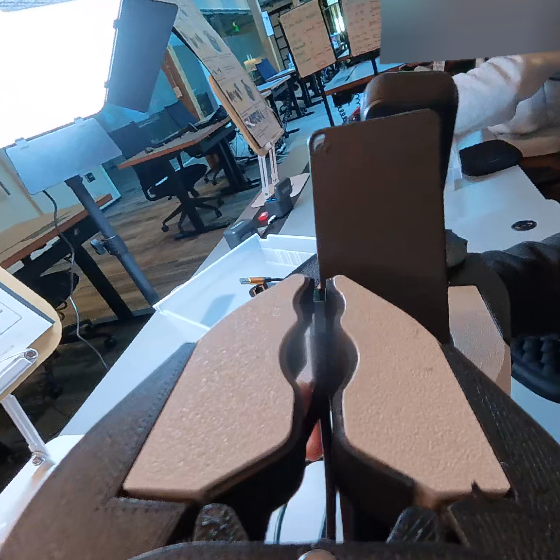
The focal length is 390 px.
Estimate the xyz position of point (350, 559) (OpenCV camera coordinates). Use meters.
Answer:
(0.010, 0.037, 0.048)

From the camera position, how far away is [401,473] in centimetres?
6.2

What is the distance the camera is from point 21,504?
0.483 metres

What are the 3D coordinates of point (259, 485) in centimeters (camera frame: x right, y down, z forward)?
(-0.3, 3.6, 6.7)

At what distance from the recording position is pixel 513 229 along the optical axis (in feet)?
1.914

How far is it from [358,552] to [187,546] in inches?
0.90

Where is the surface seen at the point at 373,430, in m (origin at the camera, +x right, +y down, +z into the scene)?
(0.018, 0.029, 0.070)

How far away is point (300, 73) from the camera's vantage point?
2.359 meters

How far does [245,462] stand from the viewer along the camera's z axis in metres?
0.067

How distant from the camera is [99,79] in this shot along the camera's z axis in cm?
69.8

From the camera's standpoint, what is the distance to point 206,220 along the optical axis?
397.5 centimetres

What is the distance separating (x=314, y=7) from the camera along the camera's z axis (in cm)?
225.1

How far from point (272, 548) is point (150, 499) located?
2.3 cm

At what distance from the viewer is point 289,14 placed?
2246 millimetres
